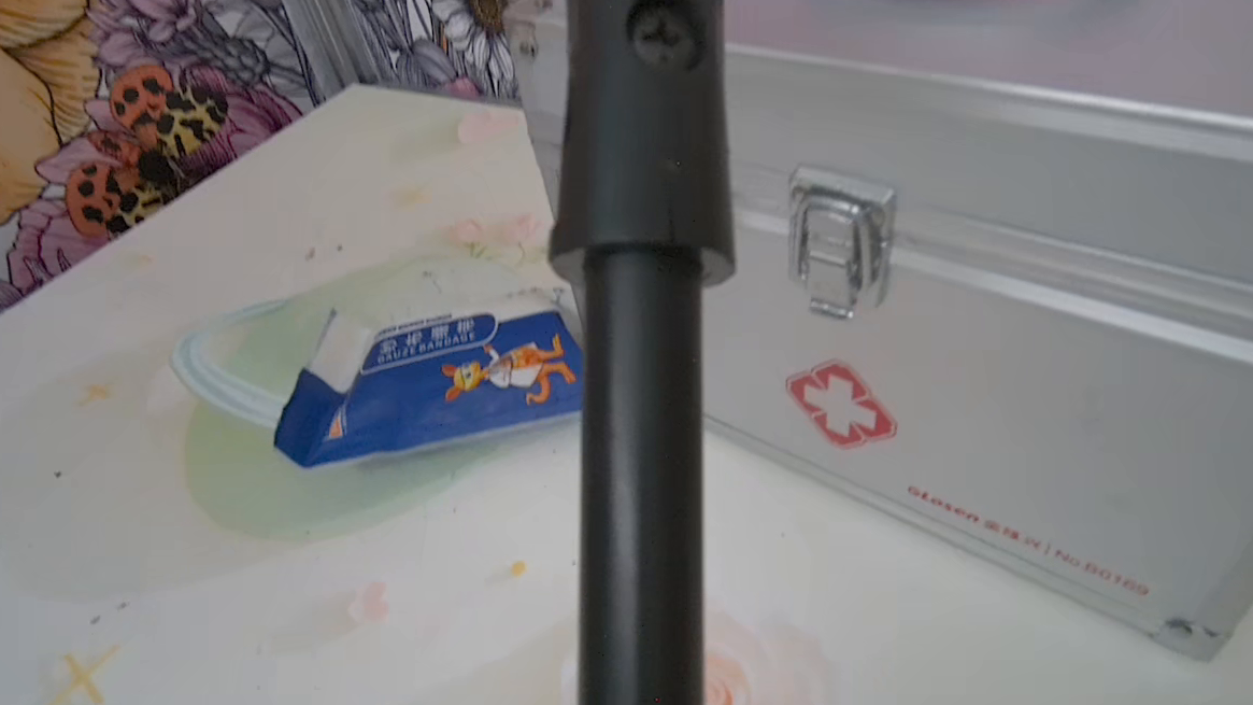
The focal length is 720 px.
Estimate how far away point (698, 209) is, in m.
0.092
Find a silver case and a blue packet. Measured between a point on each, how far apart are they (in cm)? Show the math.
Silver case: pixel (1226, 172), depth ≈ 14.4 cm
Blue packet: pixel (444, 379), depth ≈ 31.6 cm
Gap across the image ≈ 20.6 cm
Depth gap = 31.6 − 14.4 = 17.2 cm
Total distance = √(gap across the image² + depth gap²) = √(20.6² + 17.2²) = 26.8 cm
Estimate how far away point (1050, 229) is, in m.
0.171
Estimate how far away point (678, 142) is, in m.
0.092
